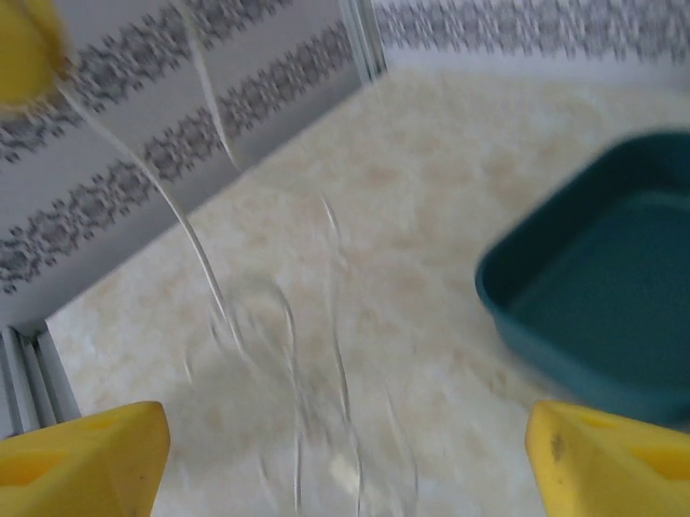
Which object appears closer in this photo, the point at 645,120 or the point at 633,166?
the point at 633,166

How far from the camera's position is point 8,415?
1.492ft

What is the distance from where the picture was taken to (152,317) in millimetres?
497

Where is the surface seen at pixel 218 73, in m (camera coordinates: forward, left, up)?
(0.639, 0.192, 0.287)

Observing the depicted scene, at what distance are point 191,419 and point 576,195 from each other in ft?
1.274

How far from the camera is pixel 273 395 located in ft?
1.218

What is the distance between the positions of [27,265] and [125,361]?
242 millimetres

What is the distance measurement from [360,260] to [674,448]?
0.389m

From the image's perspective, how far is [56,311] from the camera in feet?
2.007

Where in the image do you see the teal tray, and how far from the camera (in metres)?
(582, 291), 0.344 metres

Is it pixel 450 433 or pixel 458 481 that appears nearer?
pixel 458 481

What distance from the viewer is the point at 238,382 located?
1.287 feet

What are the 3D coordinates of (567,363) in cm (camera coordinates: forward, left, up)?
(24.5, -12.9, -5.9)

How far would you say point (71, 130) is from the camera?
0.544 meters

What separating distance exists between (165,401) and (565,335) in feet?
1.176

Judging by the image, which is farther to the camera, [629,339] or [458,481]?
[629,339]

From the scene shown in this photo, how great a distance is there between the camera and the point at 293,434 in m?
0.340

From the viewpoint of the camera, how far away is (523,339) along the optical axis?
0.273 m
